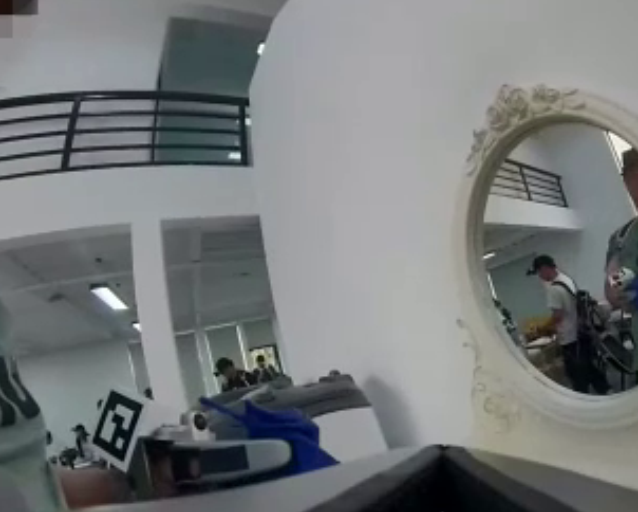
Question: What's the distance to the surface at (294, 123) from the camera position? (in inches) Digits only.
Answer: 71.5

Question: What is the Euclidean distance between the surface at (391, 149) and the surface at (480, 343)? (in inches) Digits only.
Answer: 25.1

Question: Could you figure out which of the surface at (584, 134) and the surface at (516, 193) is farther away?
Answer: surface at (516, 193)

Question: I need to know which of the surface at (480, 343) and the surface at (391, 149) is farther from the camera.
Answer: surface at (391, 149)

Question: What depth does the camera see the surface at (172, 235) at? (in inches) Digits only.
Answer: 111.8

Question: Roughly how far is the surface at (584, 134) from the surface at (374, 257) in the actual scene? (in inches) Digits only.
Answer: 29.3

